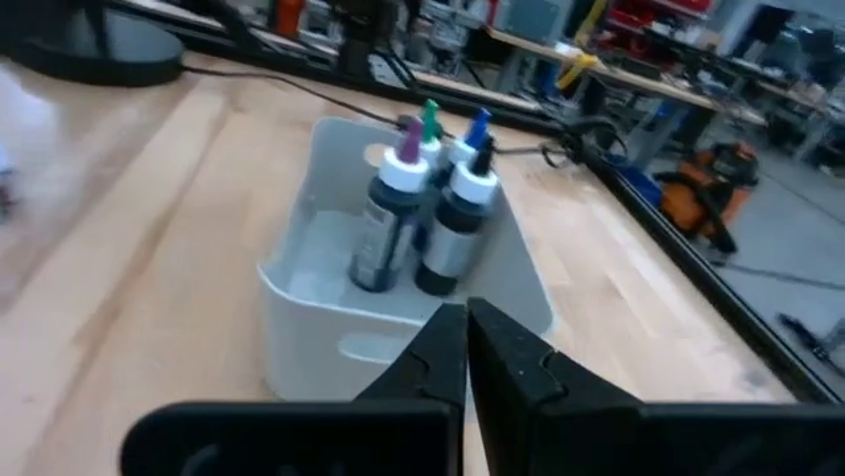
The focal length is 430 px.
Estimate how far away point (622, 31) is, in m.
3.647
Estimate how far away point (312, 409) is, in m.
0.036
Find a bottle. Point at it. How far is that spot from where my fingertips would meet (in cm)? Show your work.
Where the fingertips would meet: at (466, 313), depth: about 10.9 cm
Bottle: at (398, 185), depth: about 25.1 cm
Forward = object depth - fingertip depth = 25.1 - 10.9 = 14.2 cm
Right of the fingertips: about -2.6 cm
Down from the fingertips: about -5.0 cm
Straight-line distance = sqrt(forward^2 + right^2 + down^2) = sqrt(14.2^2 + (-2.6)^2 + (-5.0)^2) = 15.3 cm
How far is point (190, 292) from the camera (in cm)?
25.5
